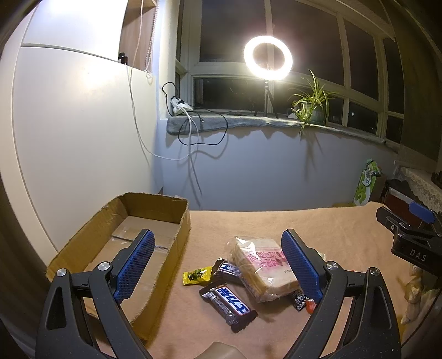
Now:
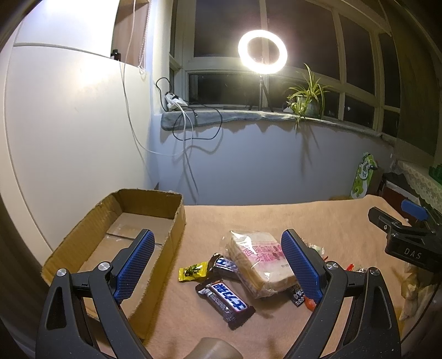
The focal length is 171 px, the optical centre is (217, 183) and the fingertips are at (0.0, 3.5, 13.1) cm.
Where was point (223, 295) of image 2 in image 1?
[227, 299]
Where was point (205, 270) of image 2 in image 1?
[209, 274]
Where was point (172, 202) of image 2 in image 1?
[177, 206]
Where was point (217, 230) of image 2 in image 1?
[221, 235]
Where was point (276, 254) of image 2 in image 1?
[279, 260]
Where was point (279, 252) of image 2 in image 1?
[282, 258]
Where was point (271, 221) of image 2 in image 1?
[275, 227]
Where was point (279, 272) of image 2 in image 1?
[282, 278]
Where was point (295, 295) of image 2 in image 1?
[296, 300]
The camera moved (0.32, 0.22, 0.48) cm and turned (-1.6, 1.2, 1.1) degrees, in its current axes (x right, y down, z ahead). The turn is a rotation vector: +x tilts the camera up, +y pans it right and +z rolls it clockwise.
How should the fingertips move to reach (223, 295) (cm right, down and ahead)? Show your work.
Match in image 1: (227, 299)
Lens distortion: too large to triangulate
Depth ≈ 18.1 cm
Right of the camera ≈ 0.7 cm
Down from the camera ≈ 14.2 cm
Offset = (right, down, depth) - fingertips = (0.7, 14.2, 18.1) - (0.0, 3.5, 13.1) = (0.7, 10.7, 5.0) cm
Is that point where the fingertips would close? no
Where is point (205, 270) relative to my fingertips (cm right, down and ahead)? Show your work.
Match in image 1: (209, 274)
Lens distortion: too large to triangulate
Depth ≈ 22.3 cm
Right of the camera ≈ -1.8 cm
Down from the camera ≈ 12.5 cm
Offset = (right, down, depth) - fingertips = (-1.8, 12.5, 22.3) - (0.0, 3.5, 13.1) = (-1.8, 9.0, 9.2) cm
Is that point where the fingertips would close? no
